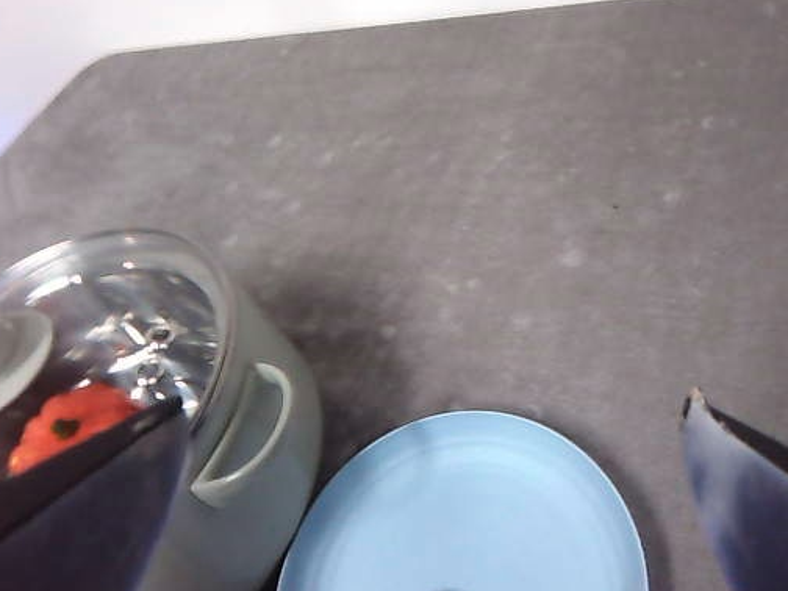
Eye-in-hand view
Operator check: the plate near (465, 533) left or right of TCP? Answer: right
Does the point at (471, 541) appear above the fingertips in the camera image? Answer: no
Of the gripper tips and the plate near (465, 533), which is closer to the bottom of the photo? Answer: the plate near (465, 533)
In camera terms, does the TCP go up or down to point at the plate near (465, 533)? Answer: down
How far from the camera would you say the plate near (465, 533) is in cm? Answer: 40.5
